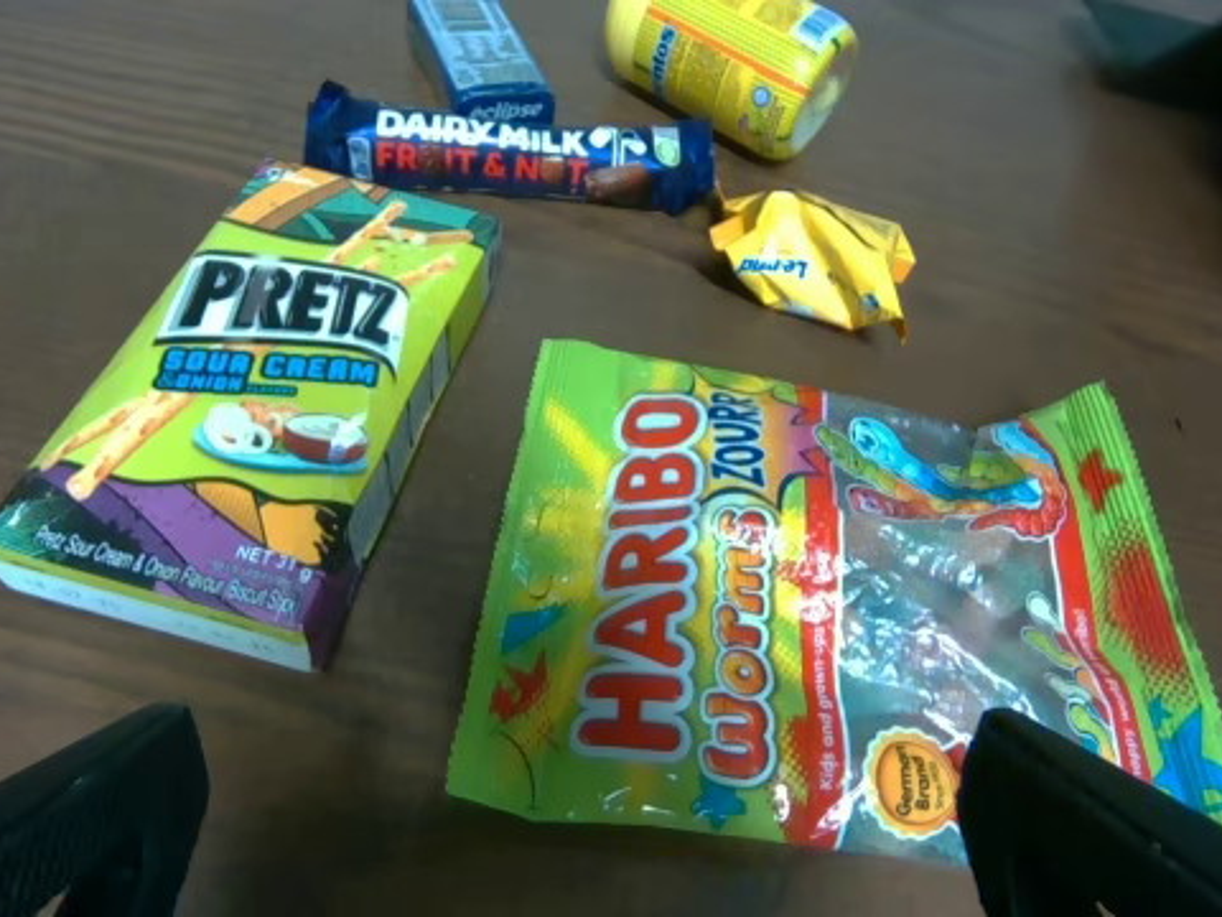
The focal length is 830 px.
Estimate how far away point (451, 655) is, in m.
0.208
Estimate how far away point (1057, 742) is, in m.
0.082
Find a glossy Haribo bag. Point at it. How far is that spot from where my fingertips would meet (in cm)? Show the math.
Where the fingertips would meet: pixel (567, 753), depth ~ 9.5 cm
Glossy Haribo bag: pixel (826, 612), depth ~ 20.5 cm
Ahead = object depth - fingertip depth = 20.5 - 9.5 = 11.0 cm
Right of the fingertips ~ 6.3 cm
Down from the fingertips ~ 0.4 cm
Distance = sqrt(ahead**2 + right**2 + down**2) = sqrt(11.0**2 + 6.3**2 + 0.4**2) = 12.7 cm
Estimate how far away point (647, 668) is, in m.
0.197
